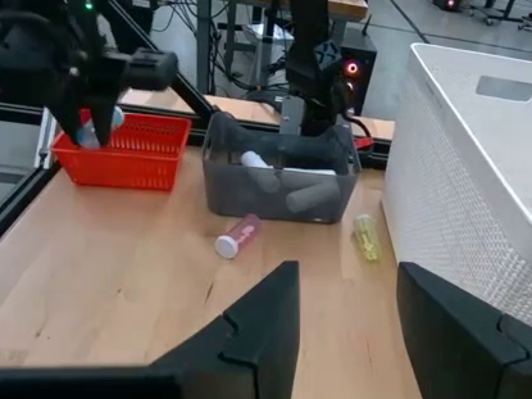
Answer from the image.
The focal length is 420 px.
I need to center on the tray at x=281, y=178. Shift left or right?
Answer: Left.
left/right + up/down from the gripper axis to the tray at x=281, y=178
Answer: 51 mm to the left and 79 mm down.
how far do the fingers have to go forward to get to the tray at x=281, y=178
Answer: 369 mm.
